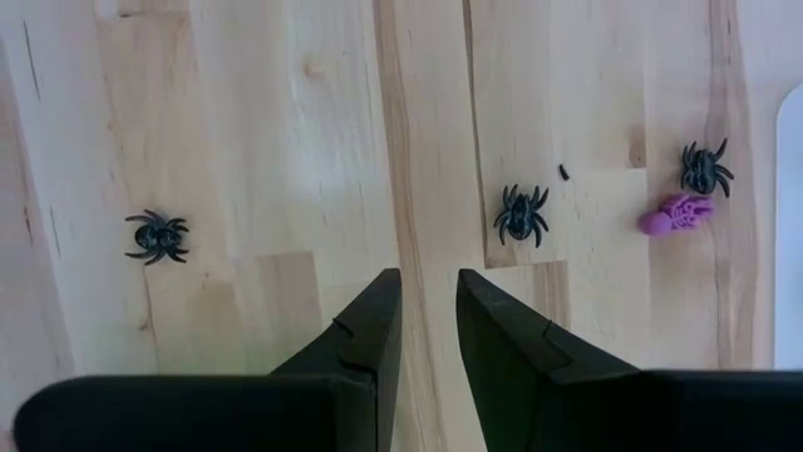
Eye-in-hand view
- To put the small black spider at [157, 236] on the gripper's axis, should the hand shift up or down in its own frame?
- down
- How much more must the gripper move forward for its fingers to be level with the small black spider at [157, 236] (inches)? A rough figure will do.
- 4 inches
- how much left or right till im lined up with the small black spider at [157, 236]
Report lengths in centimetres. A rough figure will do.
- 13 centimetres left
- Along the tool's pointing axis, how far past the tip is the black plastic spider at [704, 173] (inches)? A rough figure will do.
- 4 inches
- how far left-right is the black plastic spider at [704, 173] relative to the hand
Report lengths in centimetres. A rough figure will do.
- 14 centimetres right
